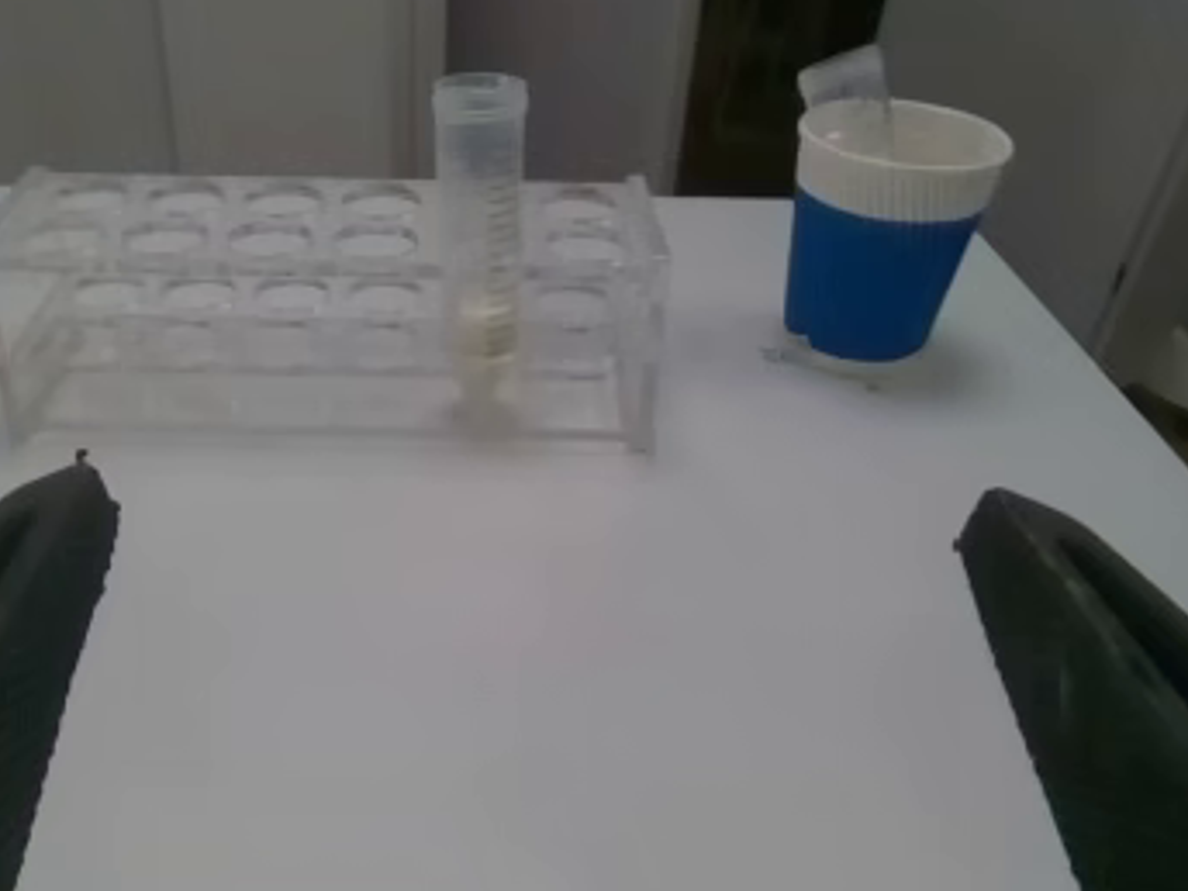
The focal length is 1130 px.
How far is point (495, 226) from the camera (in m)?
0.377
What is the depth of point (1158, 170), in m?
1.422
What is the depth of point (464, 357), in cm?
40.2
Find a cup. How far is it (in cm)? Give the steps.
Position in the image: (903, 160)
Endpoints: (885, 365), (909, 101)
Size in pixels = sqrt((909 - 885)^2 + (365 - 101)^2) = 265 px
True size: about 10.3 cm
Distance = focal length * true size / size in pixels = 1130 * 10.3 / 265 = 43.9 cm
